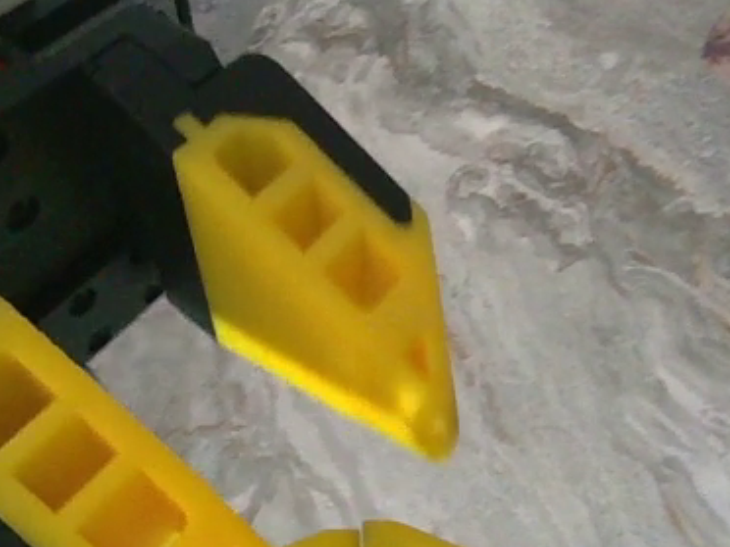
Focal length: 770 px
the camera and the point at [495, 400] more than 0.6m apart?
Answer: No
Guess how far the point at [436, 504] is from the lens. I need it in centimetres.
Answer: 39.2cm
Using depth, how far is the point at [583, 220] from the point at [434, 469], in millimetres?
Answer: 149mm
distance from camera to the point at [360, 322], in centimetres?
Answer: 11.7cm
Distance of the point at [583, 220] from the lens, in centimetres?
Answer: 38.5cm
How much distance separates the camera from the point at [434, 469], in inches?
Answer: 15.7in
